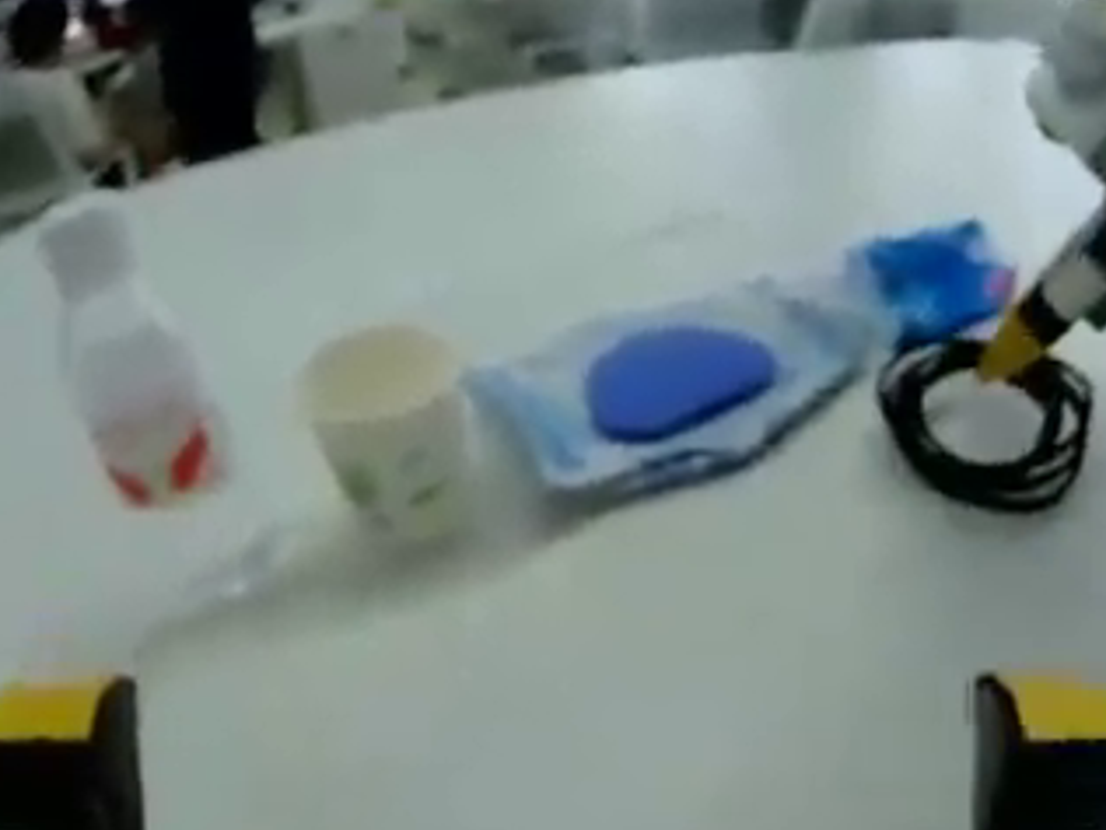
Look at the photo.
- Viewing this photo on a small screen that starts at the top and scrolls down, which of the blue wipes pack or the paper cup comes into view first?
= the blue wipes pack
- Which image half, left or right, should the arm drop a lid in so it is on the other side from the blue wipes pack?
= left
- Assuming they are the same real size, which would fill more of this camera's frame, the blue wipes pack or the paper cup?
= the paper cup
- If a scanner swept across the photo starting from its left edge, which would it reach first, the blue wipes pack or the paper cup?
= the paper cup
- Should the photographer's focus distance for the paper cup be set nearer or farther compared with that for the blue wipes pack?
= nearer
